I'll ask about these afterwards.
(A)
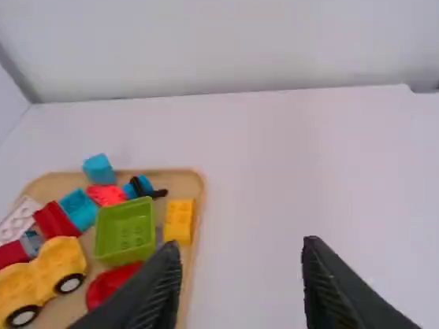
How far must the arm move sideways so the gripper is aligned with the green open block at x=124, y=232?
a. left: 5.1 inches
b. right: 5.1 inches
a
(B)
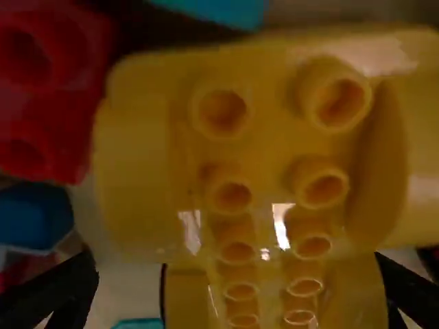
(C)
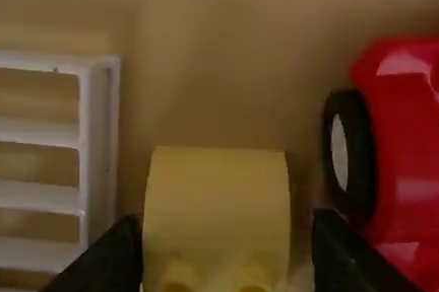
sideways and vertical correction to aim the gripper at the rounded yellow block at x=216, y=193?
left: 0.1 inches, then up: 0.7 inches
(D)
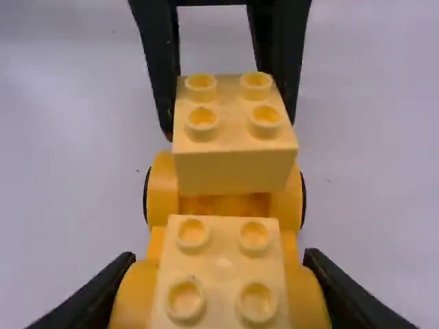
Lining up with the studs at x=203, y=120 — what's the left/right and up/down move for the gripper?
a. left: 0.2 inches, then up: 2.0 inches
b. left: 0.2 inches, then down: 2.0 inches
a
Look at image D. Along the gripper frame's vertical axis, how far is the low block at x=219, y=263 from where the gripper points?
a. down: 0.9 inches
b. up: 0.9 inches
b
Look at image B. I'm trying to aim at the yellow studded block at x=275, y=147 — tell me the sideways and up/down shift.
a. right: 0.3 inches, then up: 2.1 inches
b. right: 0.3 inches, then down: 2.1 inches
a
